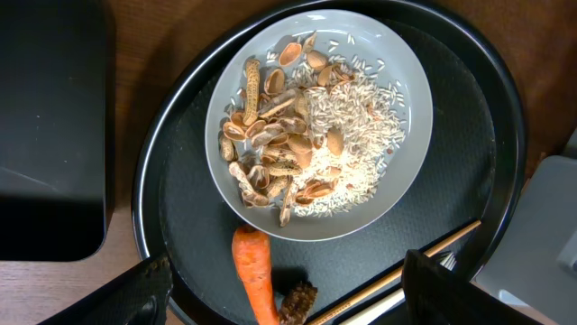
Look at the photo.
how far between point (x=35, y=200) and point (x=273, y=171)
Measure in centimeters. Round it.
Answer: 19 cm
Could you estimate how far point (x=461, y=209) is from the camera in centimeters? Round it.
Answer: 31 cm
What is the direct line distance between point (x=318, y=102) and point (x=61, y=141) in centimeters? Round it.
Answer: 19 cm
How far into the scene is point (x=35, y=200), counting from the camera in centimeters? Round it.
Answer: 22 cm
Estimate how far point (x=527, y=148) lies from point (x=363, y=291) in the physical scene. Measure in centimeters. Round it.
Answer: 22 cm
